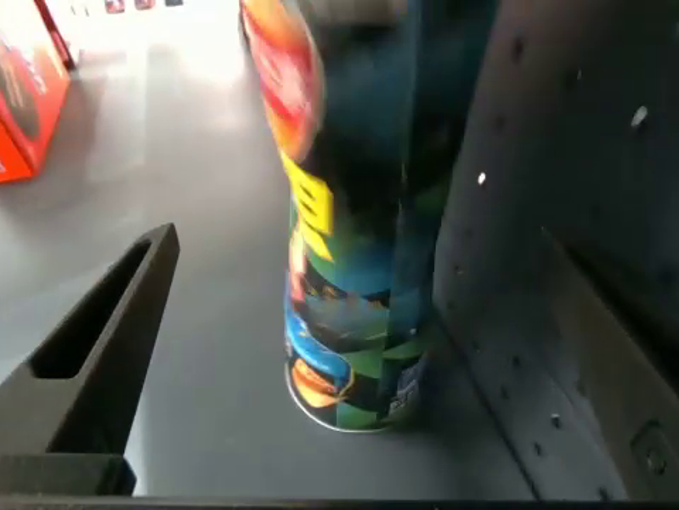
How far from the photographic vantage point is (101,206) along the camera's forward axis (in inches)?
12.64

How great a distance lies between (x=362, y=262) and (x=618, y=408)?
6.6cm

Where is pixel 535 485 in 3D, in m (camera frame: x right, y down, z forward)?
(0.079, 0.092, 0.186)

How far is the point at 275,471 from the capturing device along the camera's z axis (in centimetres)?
20.2

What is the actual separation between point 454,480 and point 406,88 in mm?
170

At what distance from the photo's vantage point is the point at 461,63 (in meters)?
0.093

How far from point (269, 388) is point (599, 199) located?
0.169 m

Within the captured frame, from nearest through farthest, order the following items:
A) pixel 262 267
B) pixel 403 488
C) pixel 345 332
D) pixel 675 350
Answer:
pixel 675 350 < pixel 345 332 < pixel 403 488 < pixel 262 267

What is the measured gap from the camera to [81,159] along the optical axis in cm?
36.1

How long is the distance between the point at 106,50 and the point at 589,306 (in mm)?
566

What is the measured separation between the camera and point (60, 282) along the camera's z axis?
272 mm

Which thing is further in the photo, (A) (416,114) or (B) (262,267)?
(B) (262,267)

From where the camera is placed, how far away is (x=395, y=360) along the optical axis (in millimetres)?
162

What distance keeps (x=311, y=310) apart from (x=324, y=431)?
0.293ft

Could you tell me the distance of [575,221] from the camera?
0.439 feet

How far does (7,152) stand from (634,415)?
393 mm

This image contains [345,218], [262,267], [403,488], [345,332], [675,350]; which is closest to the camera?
[675,350]

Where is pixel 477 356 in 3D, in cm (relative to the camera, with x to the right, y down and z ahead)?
(6.3, 4.6, 21.3)

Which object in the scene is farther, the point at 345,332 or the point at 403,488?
the point at 403,488

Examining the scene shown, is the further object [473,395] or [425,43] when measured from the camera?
[473,395]

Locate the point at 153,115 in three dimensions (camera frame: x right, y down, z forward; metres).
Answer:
(-0.166, -0.125, 0.404)

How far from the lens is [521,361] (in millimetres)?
177

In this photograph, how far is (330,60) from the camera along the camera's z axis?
0.294 feet
